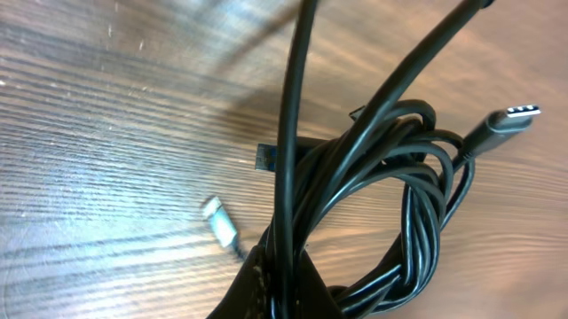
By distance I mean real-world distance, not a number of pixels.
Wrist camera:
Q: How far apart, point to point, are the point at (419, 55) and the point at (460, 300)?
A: about 16.3 inches
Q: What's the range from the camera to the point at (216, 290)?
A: about 8.3 inches
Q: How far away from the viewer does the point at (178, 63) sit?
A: about 5.5 inches
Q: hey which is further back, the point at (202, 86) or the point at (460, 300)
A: the point at (460, 300)
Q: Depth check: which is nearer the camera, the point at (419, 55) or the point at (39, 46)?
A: the point at (419, 55)
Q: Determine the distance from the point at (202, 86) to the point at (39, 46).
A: about 2.6 inches
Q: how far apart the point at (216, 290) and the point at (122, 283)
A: about 2.5 inches
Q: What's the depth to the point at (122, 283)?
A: about 7.0 inches
